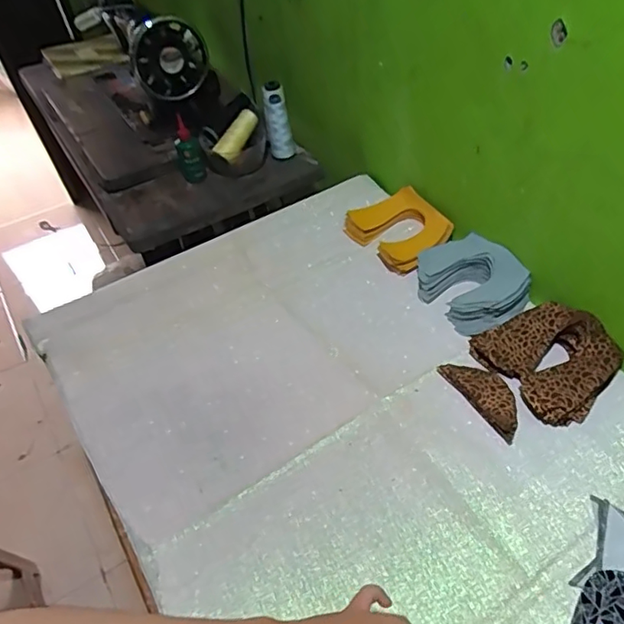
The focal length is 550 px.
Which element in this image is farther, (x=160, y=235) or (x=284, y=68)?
(x=284, y=68)

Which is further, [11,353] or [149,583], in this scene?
[11,353]

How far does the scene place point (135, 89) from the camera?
126.4 centimetres

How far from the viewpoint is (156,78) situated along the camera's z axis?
1026mm

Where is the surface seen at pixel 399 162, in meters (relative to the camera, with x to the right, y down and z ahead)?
(0.165, -0.277, 1.037)

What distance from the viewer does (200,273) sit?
88.1cm

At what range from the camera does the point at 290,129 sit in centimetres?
107.1

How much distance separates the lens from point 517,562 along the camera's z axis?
0.520m

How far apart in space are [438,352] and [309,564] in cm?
31.6

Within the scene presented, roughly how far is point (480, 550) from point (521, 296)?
1.181 ft

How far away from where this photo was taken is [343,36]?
0.982 m

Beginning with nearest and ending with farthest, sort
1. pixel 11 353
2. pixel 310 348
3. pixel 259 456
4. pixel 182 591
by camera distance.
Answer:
pixel 182 591 → pixel 259 456 → pixel 310 348 → pixel 11 353

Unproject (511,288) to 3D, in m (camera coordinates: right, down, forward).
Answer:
(0.275, -0.032, 0.740)

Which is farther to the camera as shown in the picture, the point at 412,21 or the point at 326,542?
the point at 412,21

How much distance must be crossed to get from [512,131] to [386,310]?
0.285 m

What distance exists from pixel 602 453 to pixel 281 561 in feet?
1.229

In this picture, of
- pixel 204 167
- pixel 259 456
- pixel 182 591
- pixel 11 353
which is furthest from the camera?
pixel 11 353

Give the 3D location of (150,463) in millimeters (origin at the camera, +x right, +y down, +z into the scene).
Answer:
(-191, 181, 654)

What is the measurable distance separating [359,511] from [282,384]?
0.682ft

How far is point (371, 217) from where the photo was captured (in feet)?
2.964

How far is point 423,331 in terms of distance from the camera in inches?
29.62

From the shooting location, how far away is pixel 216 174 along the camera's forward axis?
1.082 meters

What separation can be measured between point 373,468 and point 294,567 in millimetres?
137
